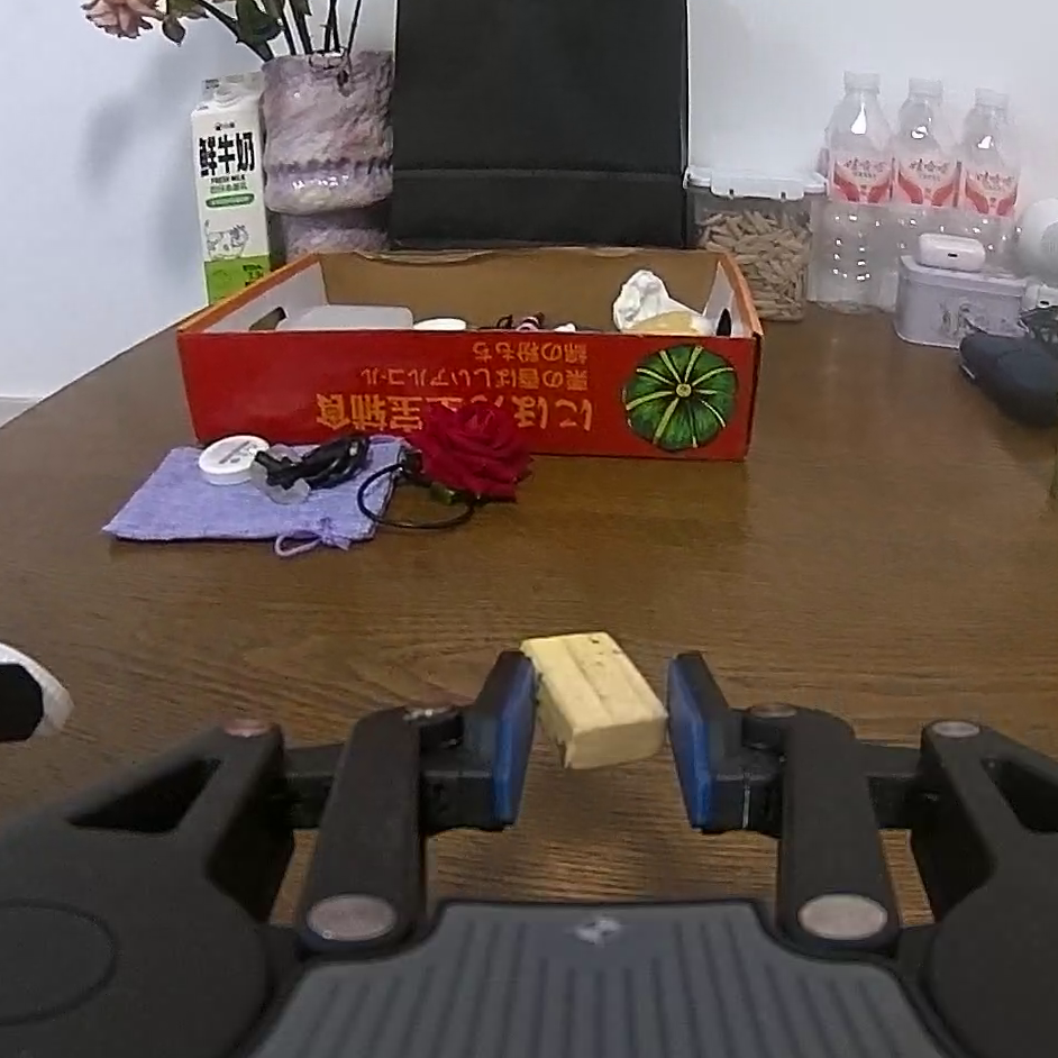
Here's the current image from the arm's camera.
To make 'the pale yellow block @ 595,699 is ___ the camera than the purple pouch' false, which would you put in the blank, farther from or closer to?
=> Farther from
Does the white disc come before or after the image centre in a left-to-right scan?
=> Before
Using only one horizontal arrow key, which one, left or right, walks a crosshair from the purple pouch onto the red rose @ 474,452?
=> Right
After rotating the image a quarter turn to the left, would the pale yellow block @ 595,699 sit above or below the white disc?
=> Above
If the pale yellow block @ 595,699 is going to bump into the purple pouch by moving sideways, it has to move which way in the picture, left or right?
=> Left
